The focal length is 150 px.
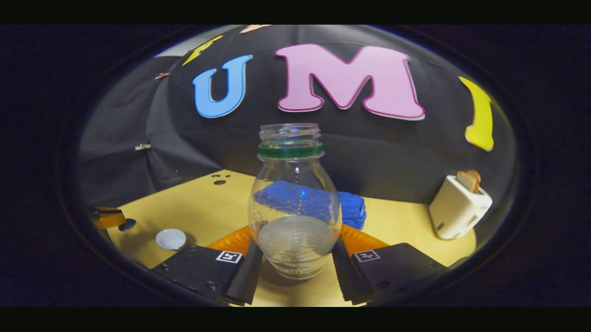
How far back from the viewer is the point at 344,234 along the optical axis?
117mm

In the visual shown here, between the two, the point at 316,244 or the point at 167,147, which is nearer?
the point at 316,244

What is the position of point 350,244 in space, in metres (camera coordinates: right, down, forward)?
(0.044, 0.055, 0.100)

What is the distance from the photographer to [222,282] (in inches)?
2.03

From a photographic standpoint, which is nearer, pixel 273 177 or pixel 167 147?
pixel 273 177

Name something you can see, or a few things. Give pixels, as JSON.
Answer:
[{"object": "uncapped water bottle", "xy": [294, 207]}]

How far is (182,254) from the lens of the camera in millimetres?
65

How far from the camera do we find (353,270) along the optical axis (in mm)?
70

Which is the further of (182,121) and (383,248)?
(182,121)

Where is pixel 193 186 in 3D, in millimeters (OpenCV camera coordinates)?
(-461, 29, 603)

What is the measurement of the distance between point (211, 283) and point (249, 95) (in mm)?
606

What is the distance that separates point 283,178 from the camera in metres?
0.087

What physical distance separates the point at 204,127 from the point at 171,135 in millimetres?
250

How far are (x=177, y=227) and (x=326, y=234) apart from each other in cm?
43.7

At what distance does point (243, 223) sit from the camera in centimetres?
36.2

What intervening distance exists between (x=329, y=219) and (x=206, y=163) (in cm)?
83.4

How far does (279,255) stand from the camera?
0.095 meters

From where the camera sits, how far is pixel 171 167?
2.312 feet
